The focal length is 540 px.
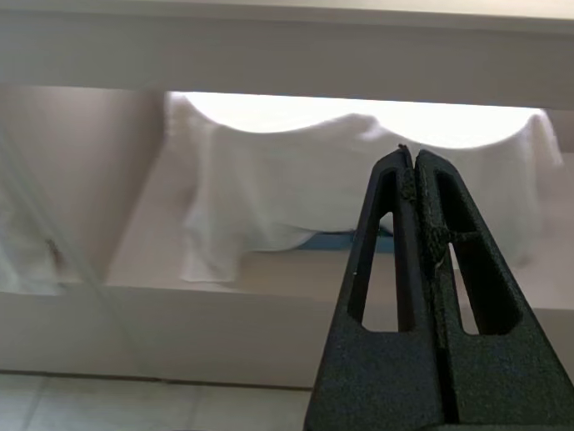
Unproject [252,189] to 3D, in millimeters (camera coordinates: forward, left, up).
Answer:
(797, 47, 37)

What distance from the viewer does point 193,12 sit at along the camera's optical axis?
0.47 meters

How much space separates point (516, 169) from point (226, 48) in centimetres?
43.9

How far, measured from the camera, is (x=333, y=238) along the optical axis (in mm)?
867

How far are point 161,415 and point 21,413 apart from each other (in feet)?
0.94

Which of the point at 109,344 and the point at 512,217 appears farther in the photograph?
the point at 109,344

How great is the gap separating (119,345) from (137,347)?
3.1 cm

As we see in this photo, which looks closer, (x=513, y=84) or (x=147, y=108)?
(x=513, y=84)

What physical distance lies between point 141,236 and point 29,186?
0.25 metres

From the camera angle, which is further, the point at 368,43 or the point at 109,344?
the point at 109,344

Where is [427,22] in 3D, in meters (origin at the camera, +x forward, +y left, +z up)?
(0.440, -0.118, 0.162)

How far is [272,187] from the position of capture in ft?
2.59

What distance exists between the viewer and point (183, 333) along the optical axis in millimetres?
989

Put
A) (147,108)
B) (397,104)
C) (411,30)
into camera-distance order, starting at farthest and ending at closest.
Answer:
(147,108) > (397,104) > (411,30)

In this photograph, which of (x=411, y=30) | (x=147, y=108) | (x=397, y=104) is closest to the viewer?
(x=411, y=30)

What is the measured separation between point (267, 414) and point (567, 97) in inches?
34.81

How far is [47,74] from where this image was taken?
55.5 centimetres

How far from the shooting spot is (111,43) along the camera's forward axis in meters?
0.51

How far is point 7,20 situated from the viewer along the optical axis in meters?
0.51

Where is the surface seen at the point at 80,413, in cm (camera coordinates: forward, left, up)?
(118.9, 41.1, -39.9)

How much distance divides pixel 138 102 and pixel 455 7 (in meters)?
0.65

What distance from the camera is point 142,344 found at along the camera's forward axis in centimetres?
105.2

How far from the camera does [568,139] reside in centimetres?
96.5
